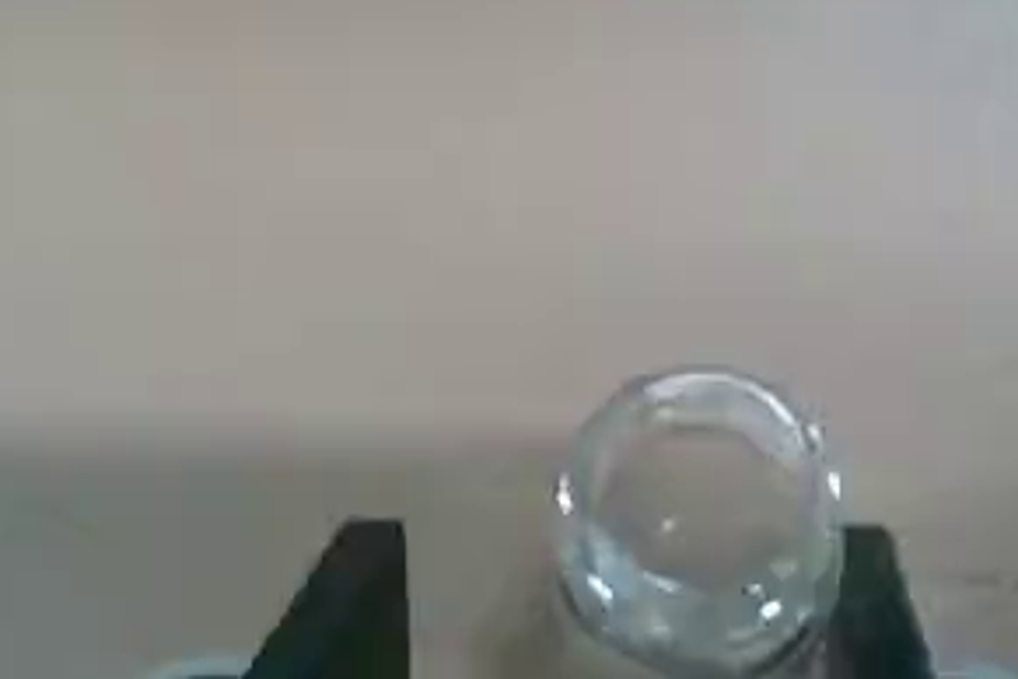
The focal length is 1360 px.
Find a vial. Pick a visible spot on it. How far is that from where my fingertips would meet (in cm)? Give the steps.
Where the fingertips would meet: at (619, 582), depth ≈ 15.6 cm
Vial: at (697, 491), depth ≈ 13.8 cm
Ahead = object depth − fingertip depth = 13.8 − 15.6 = -1.8 cm
Right of the fingertips ≈ 0.9 cm
Down from the fingertips ≈ -1.5 cm
Distance = √(ahead² + right² + down²) = √((-1.8)² + 0.9² + (-1.5)²) = 2.5 cm
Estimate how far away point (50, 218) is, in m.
0.210
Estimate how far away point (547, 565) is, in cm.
18.1
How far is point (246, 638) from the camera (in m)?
0.174
